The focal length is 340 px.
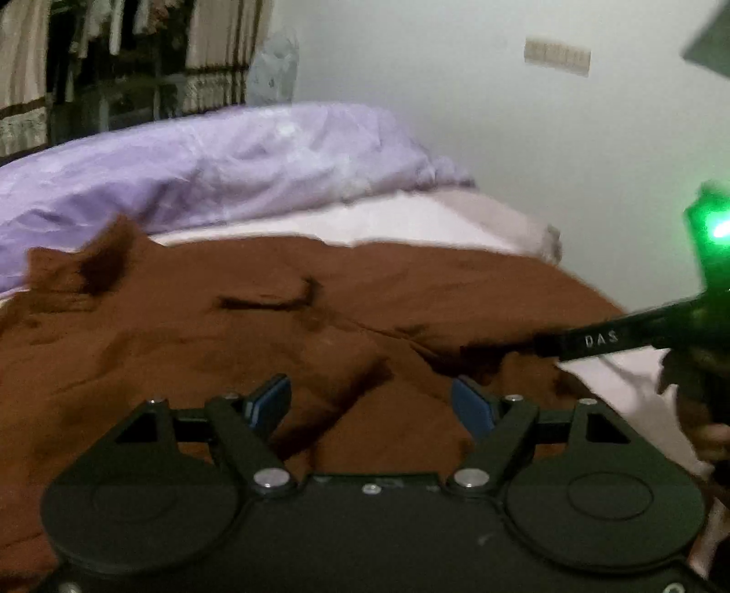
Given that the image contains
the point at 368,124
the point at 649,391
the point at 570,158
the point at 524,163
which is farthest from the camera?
the point at 524,163

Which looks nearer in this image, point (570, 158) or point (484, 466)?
point (484, 466)

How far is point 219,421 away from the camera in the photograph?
8.0 centimetres

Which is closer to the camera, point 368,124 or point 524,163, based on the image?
point 368,124

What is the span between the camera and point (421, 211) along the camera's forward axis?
51.3 cm

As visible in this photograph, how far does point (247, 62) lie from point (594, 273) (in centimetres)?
241.5

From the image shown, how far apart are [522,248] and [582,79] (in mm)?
787

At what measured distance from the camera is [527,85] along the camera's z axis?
0.908 metres

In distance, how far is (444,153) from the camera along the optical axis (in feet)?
4.178

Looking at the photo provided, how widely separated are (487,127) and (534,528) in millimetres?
1301

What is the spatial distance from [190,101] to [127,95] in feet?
4.124

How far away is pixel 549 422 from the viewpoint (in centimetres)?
8.5

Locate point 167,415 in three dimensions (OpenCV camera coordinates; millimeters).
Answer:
(-58, 33, 80)

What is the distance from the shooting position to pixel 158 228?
0.340 metres

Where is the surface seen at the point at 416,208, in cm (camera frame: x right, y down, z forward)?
(6.7, -14.1, 51.9)

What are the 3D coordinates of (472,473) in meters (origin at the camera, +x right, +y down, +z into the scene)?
(0.020, 0.035, 0.060)

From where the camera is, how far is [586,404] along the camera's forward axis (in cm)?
8.5

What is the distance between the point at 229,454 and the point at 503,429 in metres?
0.067

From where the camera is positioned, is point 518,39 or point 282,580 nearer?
point 282,580

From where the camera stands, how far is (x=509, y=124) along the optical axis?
1020 millimetres

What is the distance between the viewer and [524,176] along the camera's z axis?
1052mm

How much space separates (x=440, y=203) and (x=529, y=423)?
1.713 feet

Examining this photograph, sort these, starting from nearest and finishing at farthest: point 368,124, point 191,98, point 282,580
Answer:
point 282,580 < point 368,124 < point 191,98
